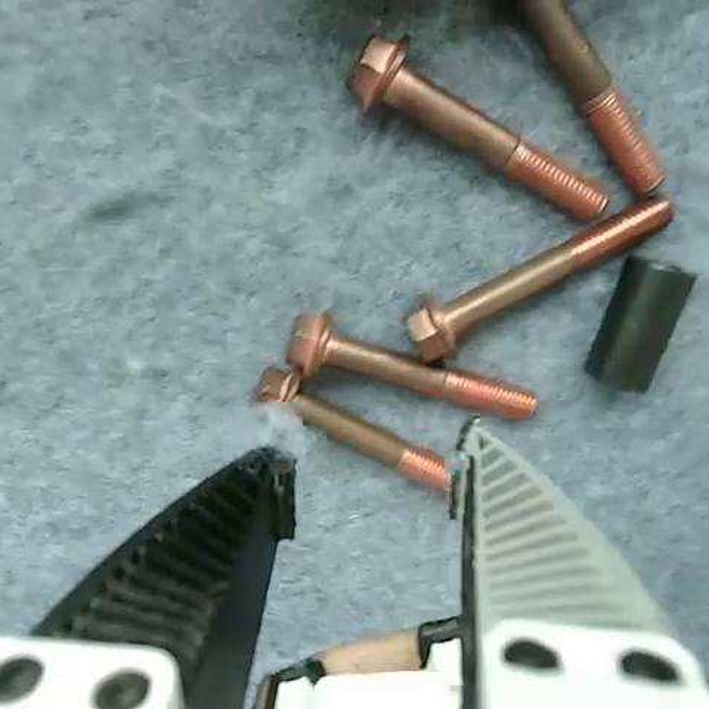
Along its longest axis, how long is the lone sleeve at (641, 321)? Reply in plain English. The estimated length of the lone sleeve at (641, 321) is 35 mm.
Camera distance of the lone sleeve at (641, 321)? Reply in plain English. The camera is separated from the lone sleeve at (641, 321) by 175 mm.
